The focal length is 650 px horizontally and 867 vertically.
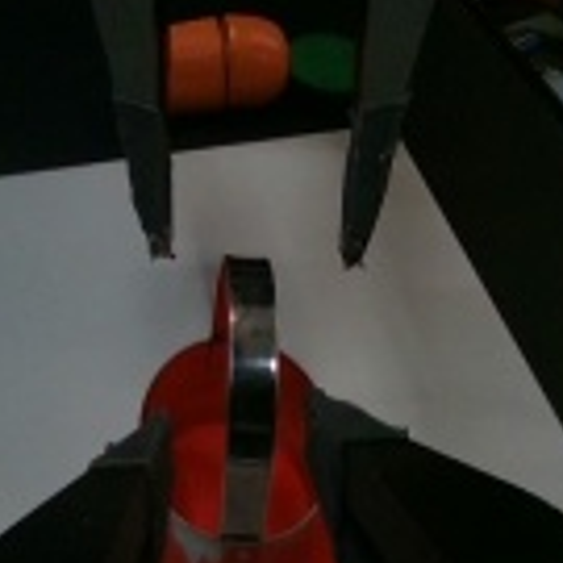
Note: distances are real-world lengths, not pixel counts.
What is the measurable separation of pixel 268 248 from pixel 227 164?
0.052 metres

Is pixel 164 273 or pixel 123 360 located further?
pixel 164 273

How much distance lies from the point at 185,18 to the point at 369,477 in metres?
0.355

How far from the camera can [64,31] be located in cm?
39.9

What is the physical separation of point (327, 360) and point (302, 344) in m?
0.011

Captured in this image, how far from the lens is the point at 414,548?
0.294 feet

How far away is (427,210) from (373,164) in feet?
0.413

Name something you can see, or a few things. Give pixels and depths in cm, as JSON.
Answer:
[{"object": "orange toy food", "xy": [227, 60], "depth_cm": 32.9}]

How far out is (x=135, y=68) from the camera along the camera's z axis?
191mm

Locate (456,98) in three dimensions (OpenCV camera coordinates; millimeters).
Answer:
(100, -79, 389)

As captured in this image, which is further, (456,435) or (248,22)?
(248,22)

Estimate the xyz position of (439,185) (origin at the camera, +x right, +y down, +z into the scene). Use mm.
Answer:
(79, -36, 335)

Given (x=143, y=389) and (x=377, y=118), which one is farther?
(x=143, y=389)

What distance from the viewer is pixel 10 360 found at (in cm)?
24.0

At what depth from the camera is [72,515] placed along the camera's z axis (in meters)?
0.093

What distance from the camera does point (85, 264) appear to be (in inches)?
10.86

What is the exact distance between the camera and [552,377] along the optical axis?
0.866 feet

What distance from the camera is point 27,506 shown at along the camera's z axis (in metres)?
0.205
